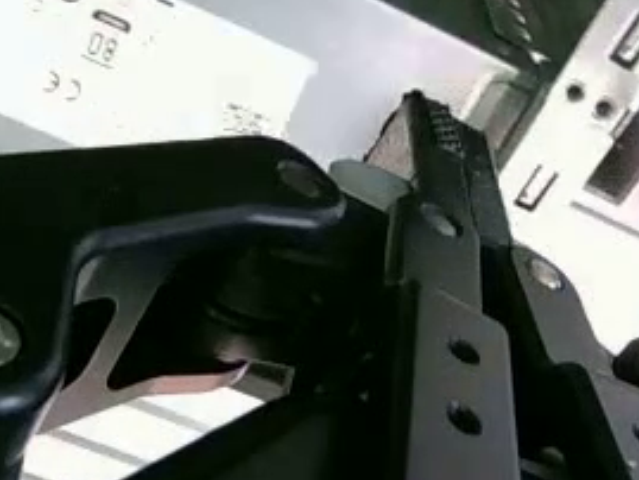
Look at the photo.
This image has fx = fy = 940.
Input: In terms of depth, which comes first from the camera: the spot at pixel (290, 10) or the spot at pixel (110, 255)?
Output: spot at pixel (110, 255)
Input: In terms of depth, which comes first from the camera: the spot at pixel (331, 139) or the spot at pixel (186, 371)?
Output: spot at pixel (186, 371)
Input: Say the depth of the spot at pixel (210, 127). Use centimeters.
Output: 21.2
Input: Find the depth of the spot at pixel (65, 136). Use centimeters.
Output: 21.5
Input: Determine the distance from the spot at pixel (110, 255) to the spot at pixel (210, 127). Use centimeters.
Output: 12.3
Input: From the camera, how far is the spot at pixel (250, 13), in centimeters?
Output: 19.6
